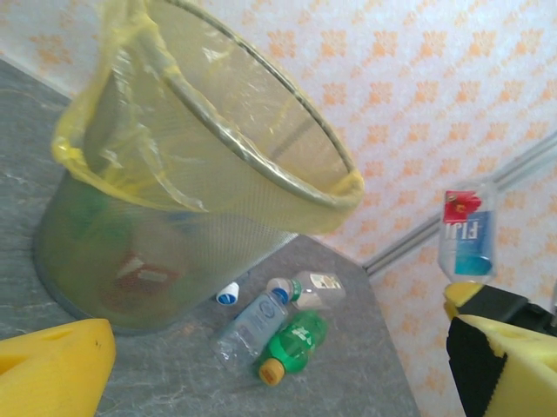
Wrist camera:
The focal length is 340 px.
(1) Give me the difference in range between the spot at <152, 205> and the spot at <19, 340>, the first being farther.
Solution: Roughly 173 mm.
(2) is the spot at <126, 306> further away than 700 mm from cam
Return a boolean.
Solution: False
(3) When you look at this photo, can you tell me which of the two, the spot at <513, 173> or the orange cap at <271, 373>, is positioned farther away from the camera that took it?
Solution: The spot at <513, 173> is deeper.
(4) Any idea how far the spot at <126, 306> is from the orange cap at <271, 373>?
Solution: I'd say 213 mm.
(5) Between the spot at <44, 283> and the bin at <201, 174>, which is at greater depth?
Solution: That's the spot at <44, 283>.
